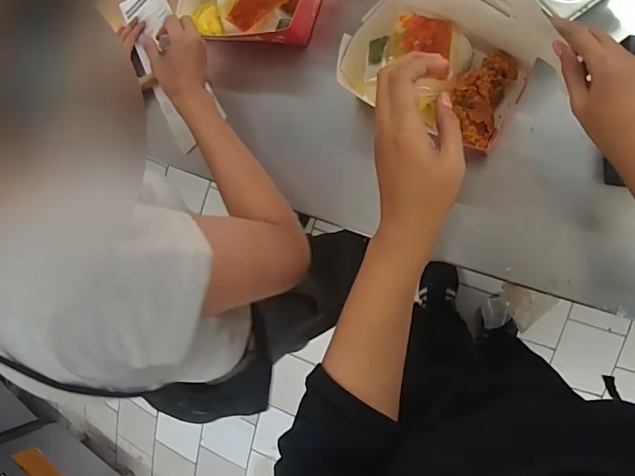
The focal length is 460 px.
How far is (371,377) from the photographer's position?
0.348 metres

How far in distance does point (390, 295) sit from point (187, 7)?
0.475 meters

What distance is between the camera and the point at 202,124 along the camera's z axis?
1.600ft

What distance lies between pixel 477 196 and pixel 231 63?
40.0cm

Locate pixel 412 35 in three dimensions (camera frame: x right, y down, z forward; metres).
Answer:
(0.094, -0.219, 0.455)

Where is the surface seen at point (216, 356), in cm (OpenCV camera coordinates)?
(-11.6, 12.8, 48.9)

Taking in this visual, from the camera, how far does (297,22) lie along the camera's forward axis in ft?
1.670

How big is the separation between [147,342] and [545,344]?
1.233m

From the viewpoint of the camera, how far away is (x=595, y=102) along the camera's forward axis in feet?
0.976

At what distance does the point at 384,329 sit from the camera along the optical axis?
0.344 m

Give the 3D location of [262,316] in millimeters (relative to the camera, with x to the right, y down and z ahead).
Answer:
(-68, 92, 542)

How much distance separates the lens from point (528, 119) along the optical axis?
19.96 inches

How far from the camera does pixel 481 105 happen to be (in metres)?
0.434

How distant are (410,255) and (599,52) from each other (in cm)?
21.9

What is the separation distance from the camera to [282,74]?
1.961 ft

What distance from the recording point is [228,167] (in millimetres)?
479
